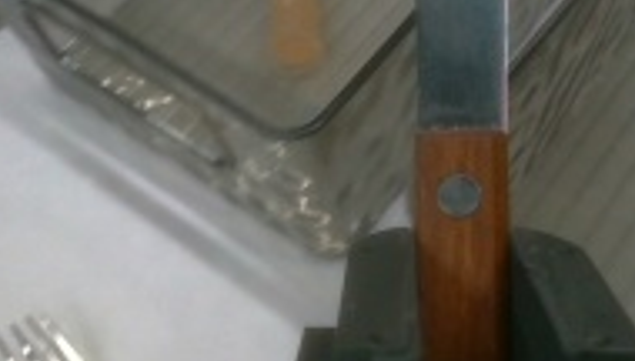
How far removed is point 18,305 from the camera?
25.4 cm

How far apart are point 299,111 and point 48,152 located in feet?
0.313

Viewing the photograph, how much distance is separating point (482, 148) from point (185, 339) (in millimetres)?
173

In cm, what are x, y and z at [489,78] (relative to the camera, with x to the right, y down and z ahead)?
(2.2, -1.3, 9.0)

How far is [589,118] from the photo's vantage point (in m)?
0.255

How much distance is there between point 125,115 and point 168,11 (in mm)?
67

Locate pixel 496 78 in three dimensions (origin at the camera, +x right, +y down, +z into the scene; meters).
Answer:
(0.023, -0.013, 0.090)

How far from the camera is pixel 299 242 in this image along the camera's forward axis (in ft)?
0.801

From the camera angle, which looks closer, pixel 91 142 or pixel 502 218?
pixel 502 218

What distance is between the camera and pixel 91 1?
306mm

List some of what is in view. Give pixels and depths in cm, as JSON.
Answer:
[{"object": "handle", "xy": [459, 252], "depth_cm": 8.5}]

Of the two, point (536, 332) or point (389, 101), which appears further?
point (389, 101)

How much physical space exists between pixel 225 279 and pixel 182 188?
4.1cm

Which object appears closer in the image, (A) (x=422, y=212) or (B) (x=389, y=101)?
(A) (x=422, y=212)

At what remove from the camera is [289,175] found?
0.200 metres

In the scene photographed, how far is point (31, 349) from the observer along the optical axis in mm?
245

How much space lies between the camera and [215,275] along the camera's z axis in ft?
0.815

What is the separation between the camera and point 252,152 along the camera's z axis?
0.201 meters
